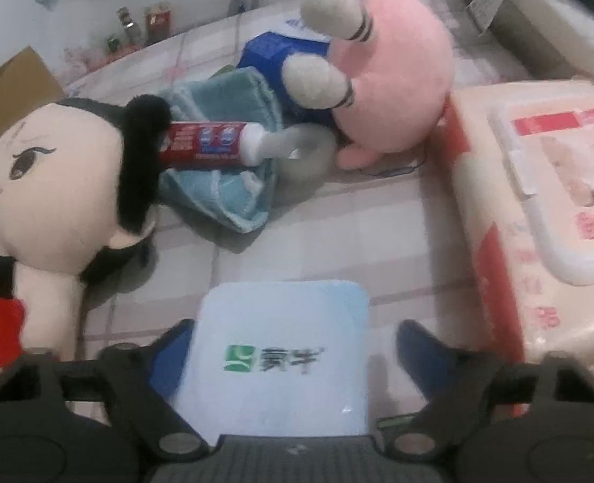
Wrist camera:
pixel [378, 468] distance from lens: 0.053 meters
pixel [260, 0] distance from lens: 1.411 meters
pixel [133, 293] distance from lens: 0.228 meters
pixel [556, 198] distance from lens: 0.141 meters
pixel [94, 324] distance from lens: 0.220 meters
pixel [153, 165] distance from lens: 0.218 meters
